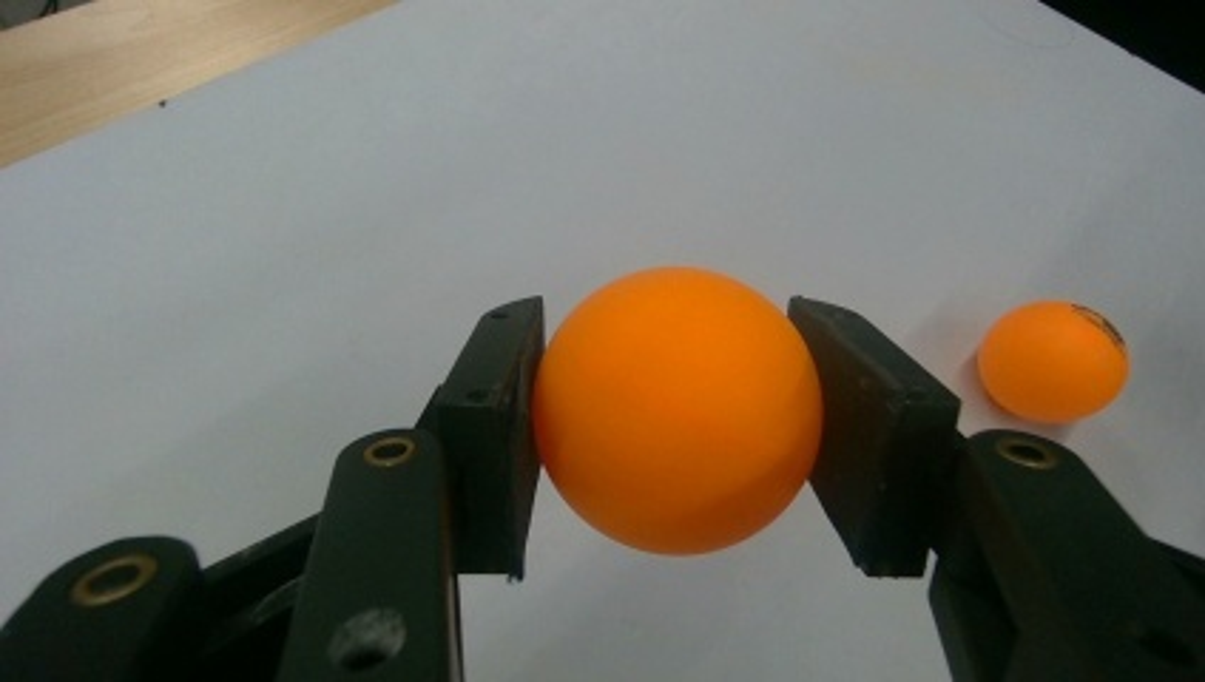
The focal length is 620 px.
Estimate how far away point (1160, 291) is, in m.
0.253
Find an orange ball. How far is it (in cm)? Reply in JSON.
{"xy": [674, 402], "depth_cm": 8.0}
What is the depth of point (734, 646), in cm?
16.9
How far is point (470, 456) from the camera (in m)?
0.078
